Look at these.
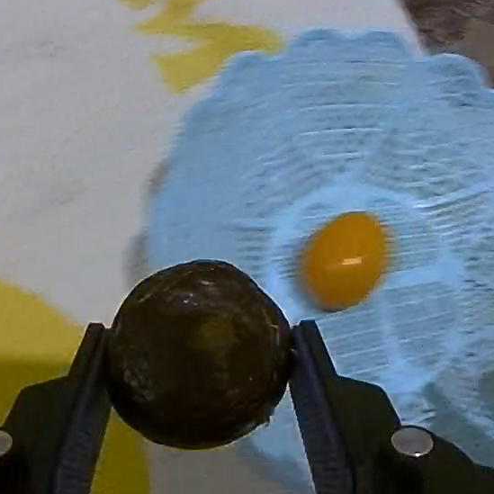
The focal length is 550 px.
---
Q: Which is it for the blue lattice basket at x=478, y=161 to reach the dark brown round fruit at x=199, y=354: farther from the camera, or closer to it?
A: closer
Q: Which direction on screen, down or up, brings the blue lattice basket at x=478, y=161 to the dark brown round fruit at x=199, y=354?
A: down
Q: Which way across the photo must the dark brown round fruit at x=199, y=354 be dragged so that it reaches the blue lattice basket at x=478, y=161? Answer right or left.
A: right
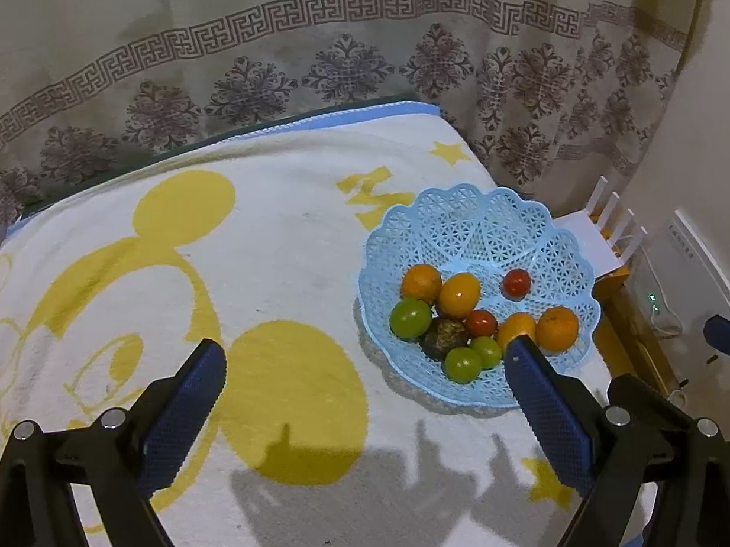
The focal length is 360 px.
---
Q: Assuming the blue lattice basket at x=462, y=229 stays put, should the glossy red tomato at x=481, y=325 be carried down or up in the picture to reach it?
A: up
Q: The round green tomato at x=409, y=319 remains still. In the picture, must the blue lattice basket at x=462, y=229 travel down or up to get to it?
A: down
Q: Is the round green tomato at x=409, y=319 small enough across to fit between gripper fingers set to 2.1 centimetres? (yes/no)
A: no
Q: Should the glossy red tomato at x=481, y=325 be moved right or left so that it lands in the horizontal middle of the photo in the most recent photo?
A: left
